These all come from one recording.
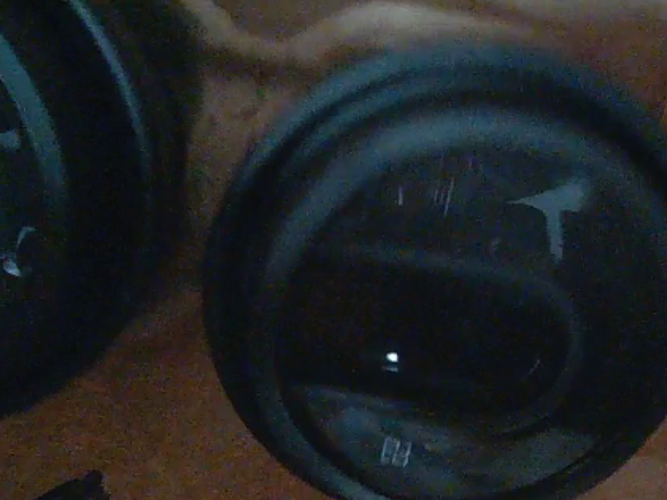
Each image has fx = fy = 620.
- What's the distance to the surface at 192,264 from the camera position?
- About 218 millimeters
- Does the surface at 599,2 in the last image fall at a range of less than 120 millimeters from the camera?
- No
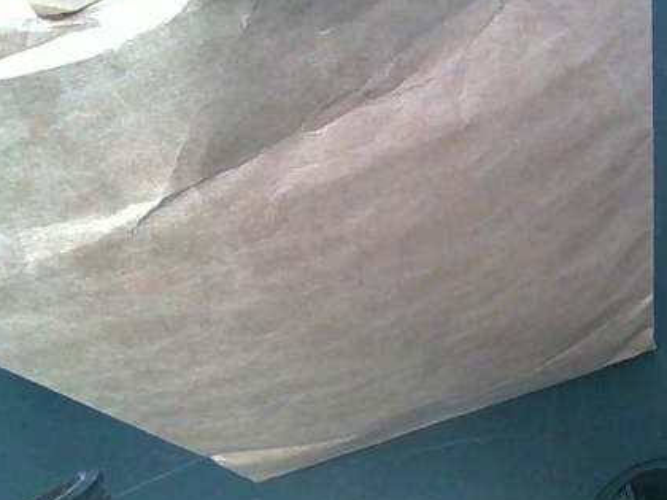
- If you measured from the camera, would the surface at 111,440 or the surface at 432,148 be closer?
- The surface at 432,148
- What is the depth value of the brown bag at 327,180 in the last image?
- About 177 millimeters
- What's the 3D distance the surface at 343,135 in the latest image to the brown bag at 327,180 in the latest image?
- About 15 millimeters
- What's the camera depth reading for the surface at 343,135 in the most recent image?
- About 169 millimeters
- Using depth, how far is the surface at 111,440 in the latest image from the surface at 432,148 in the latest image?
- About 376 millimeters
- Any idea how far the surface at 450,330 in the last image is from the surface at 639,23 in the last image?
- About 134 millimeters
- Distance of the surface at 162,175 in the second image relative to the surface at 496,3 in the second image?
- About 95 millimeters
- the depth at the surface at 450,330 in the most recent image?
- About 258 millimeters
